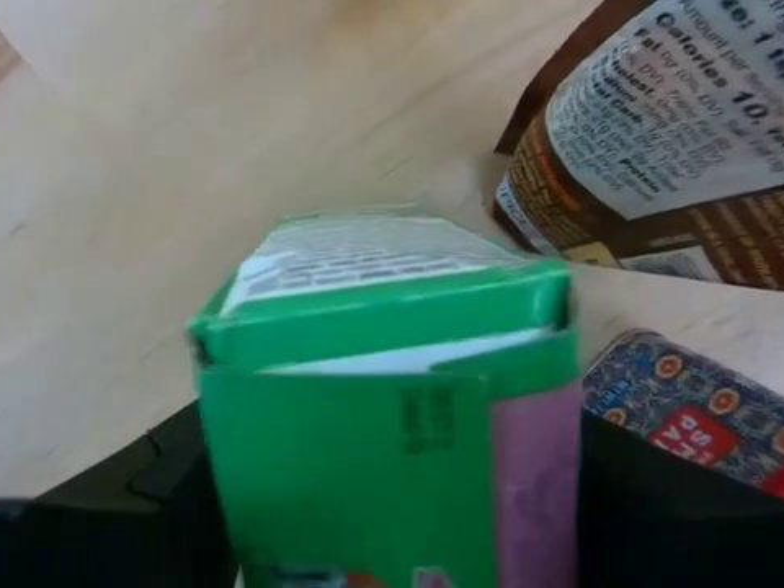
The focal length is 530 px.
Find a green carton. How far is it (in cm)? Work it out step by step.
Pixel: (384, 332)
Endpoints: (201, 397), (580, 397)
Size in pixels = 580 - 201 = 379 px
Actual size ≈ 4.3 cm
Distance from the camera = focal length × actual size / size in pixels = 530 × 4.3 / 379 = 6.0 cm
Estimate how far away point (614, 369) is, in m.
0.173
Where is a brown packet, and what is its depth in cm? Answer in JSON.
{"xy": [672, 139], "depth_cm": 9.9}
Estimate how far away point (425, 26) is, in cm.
15.2
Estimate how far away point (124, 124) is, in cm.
15.9
